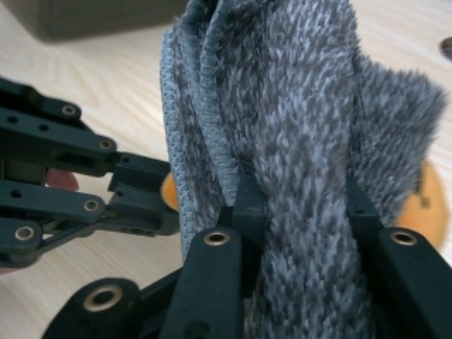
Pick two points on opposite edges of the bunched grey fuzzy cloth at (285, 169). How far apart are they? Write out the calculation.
Physical size ≈ 8.0 cm
Edge pixels: (173, 169), (418, 169)
Size in the image = 418 - 173 = 245 px
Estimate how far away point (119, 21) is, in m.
0.346
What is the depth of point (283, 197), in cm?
7.2
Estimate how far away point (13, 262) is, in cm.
10.7
